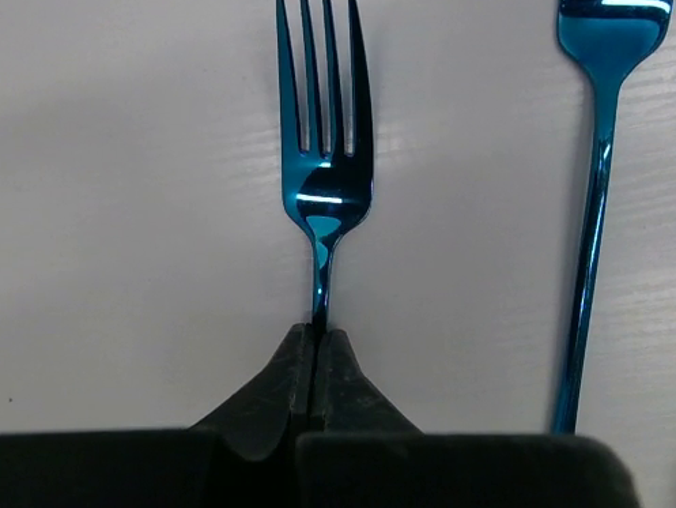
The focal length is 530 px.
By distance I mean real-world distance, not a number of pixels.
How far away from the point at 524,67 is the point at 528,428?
0.314 ft

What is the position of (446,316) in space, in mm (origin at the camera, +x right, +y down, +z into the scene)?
(29, 17, 143)

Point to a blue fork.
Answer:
(325, 160)

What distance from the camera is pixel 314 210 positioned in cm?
13.6

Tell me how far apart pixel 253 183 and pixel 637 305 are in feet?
0.341

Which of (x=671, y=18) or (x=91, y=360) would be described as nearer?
(x=671, y=18)

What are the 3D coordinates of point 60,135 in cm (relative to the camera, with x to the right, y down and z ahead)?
(-7.5, -3.2, 14.6)

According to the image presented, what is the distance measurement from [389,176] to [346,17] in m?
0.039

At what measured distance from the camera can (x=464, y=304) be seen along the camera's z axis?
141 millimetres

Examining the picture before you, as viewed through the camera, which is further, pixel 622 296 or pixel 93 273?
pixel 93 273

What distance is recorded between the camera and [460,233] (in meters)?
0.136

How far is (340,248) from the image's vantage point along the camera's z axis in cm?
14.2

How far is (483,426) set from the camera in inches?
5.88

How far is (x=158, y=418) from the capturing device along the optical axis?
0.165m

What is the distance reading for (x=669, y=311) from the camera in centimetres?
13.3

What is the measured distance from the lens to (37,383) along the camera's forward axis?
16.9 cm

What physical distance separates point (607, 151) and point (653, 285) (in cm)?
3.7

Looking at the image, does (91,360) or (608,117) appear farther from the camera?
(91,360)
